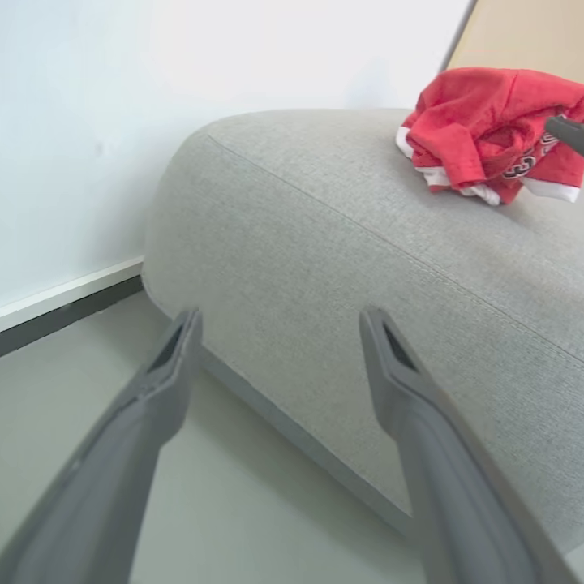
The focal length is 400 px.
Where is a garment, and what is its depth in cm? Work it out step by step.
Location: (473, 139)
Edges: (483, 198), (510, 69)
Size in the image = sqrt((510 - 483)^2 + (198 - 69)^2) = 132 px
Physical size: about 11.1 cm
Depth = focal length * physical size / size in the image = 400 * 11.1 / 132 = 33.6 cm
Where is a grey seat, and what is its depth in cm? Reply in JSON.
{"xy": [303, 232], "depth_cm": 35.4}
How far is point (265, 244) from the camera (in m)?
0.366
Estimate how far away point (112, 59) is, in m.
0.397
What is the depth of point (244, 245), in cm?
37.6
